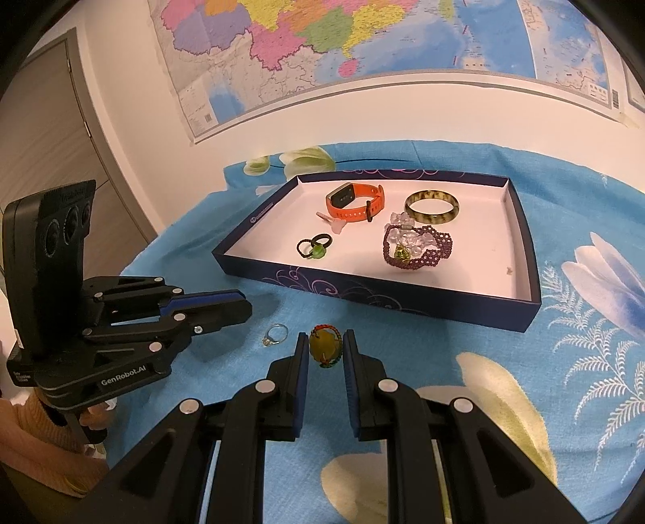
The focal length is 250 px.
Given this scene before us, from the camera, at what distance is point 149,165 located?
79.0 cm

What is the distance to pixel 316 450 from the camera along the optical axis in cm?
11.8

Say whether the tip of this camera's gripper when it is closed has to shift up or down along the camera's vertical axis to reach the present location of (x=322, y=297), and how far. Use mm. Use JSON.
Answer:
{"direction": "up", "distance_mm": 21}

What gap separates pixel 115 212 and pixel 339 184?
4.135 feet

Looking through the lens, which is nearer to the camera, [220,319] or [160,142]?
[220,319]

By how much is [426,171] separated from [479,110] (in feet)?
0.457

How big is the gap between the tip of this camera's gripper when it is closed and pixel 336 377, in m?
0.035

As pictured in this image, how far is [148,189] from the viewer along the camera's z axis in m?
0.953

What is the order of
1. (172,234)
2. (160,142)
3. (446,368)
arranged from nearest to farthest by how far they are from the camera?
(446,368), (172,234), (160,142)

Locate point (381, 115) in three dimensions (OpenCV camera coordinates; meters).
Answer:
(0.090, -0.253, 0.315)

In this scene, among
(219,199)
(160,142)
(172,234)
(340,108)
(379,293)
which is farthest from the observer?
(160,142)

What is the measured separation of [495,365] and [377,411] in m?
0.102

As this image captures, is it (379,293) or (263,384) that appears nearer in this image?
(263,384)

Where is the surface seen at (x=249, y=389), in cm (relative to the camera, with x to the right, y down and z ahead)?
(-2.5, 3.8, 7.6)

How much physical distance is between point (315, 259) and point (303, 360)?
0.152m

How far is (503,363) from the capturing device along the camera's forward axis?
0.118 m

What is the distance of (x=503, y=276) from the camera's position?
16.2cm

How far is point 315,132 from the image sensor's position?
1.287 feet

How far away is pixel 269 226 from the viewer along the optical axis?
308mm

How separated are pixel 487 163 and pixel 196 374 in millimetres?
418

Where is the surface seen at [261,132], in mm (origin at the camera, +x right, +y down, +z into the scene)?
(-131, -309, 446)

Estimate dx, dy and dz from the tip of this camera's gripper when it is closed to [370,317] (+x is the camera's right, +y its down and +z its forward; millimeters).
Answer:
(33, -8, 47)

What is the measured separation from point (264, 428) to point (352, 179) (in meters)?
0.315

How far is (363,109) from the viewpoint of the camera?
32.1cm

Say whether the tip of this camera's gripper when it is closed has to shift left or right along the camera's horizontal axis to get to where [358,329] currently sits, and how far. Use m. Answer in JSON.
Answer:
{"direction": "right", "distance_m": 0.024}

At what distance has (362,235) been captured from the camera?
0.247 m
